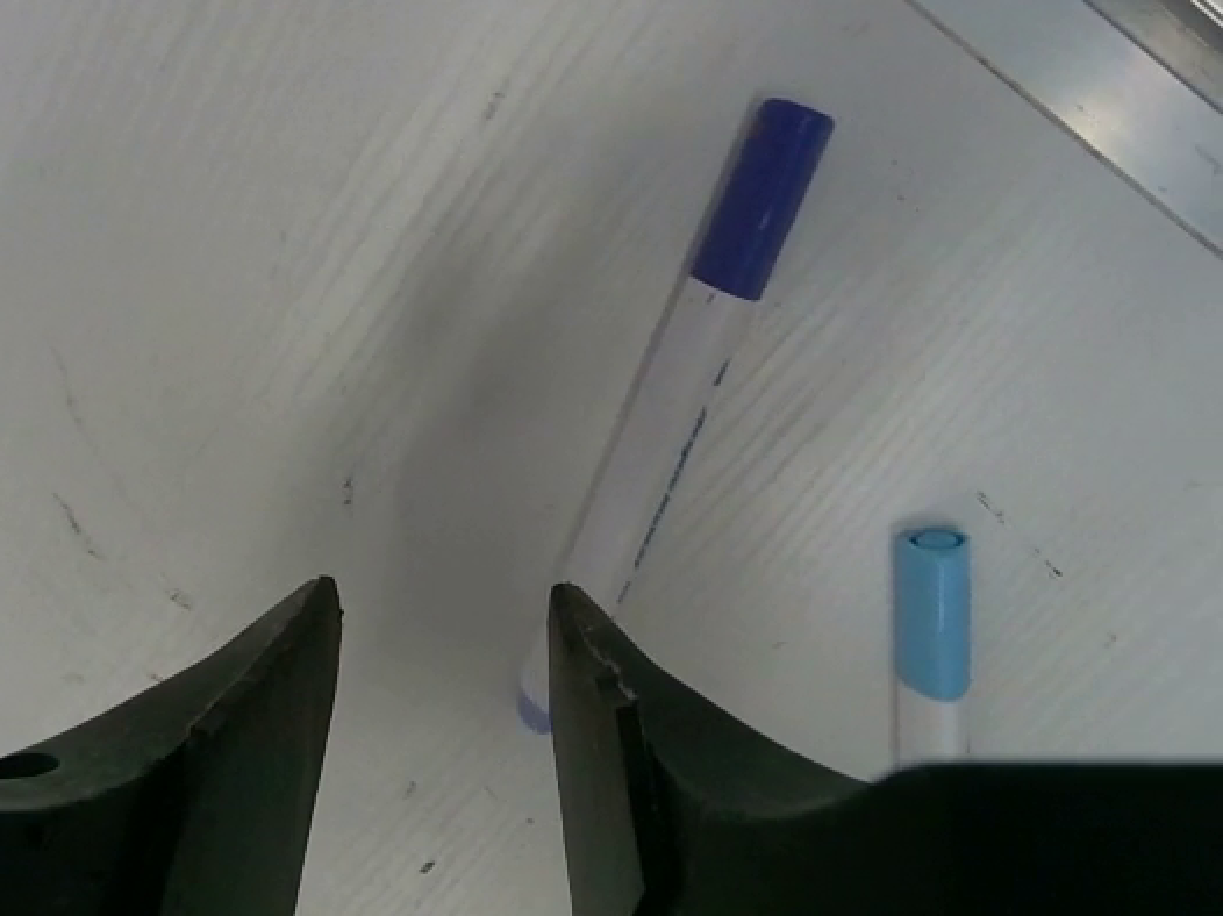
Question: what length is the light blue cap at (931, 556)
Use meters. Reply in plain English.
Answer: close to 0.033 metres

